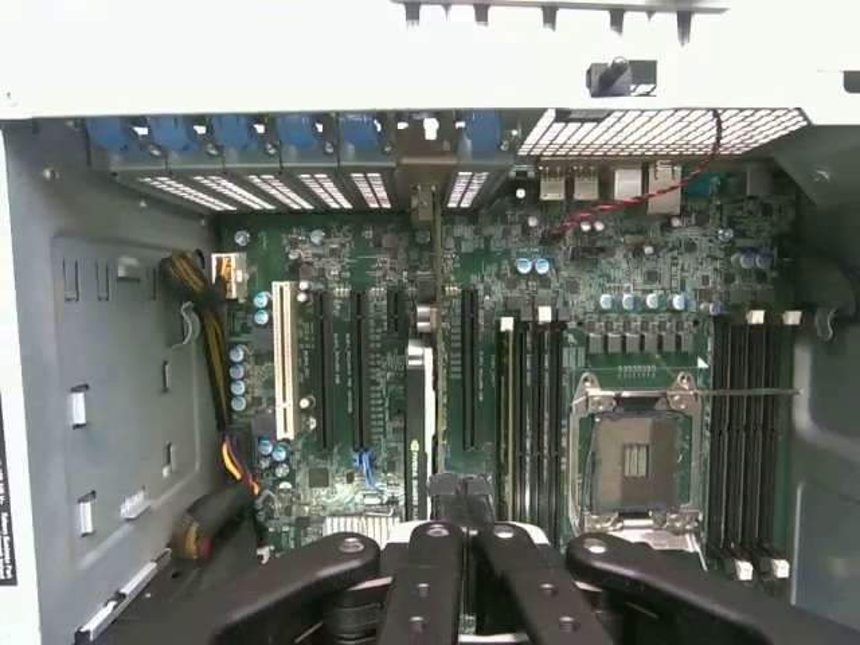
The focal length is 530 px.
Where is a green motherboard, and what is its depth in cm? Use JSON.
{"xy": [569, 363], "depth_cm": 29.9}
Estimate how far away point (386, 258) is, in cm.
29.4
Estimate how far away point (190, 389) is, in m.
0.265
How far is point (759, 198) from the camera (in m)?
0.295
